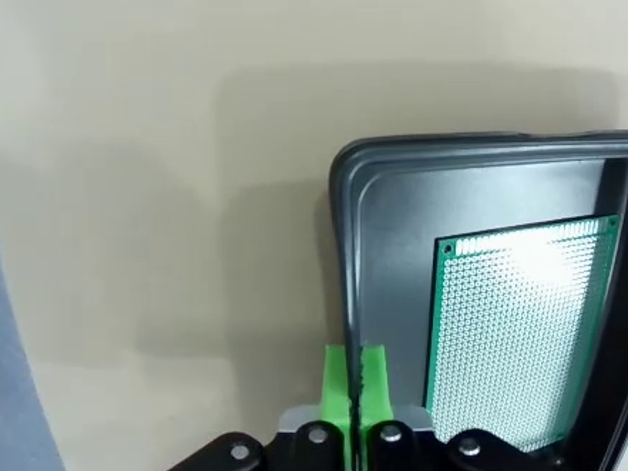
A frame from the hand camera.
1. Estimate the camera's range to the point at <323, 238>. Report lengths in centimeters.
The camera is 15.0 cm from the point at <323, 238>.
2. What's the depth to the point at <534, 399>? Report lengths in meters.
The depth is 0.183 m.
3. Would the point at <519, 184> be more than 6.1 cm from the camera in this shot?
Yes
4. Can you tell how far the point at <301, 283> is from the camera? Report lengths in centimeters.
It's 15.4 cm away.
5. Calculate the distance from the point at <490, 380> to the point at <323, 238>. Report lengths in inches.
Estimated: 3.3 in.
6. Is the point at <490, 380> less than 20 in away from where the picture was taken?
Yes
